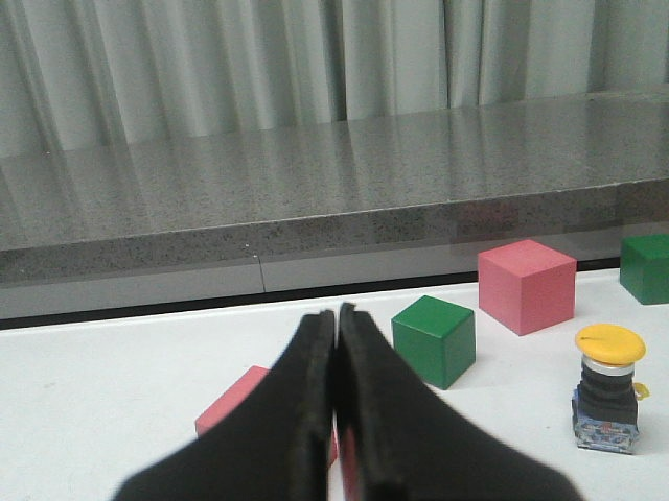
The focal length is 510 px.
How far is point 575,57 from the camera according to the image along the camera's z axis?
41.69 inches

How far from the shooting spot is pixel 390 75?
1.090 m

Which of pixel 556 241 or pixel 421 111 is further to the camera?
pixel 421 111

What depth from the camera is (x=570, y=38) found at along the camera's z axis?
3.446 ft

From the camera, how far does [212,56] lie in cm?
108.3

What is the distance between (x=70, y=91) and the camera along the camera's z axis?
109.9 centimetres

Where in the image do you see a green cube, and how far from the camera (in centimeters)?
(434, 338), 39.2 centimeters

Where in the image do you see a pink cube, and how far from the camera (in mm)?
(526, 285), 439 mm

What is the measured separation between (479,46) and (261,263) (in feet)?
2.444

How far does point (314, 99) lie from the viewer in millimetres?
1103

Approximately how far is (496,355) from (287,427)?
0.404m

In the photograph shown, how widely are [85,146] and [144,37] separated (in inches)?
10.99

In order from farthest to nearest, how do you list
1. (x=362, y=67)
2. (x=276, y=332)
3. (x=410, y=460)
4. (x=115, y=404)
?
(x=362, y=67) > (x=276, y=332) > (x=115, y=404) > (x=410, y=460)

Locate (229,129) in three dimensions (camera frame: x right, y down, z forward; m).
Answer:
(-0.236, -0.217, 1.145)

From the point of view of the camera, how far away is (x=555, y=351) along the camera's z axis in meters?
0.433

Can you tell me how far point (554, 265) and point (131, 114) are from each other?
0.947 m

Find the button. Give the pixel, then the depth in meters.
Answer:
(607,389), 0.320 meters

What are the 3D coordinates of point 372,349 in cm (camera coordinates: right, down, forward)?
(0.7, 2.3, 9.5)

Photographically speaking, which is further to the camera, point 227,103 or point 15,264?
point 227,103

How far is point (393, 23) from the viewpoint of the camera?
40.97 inches
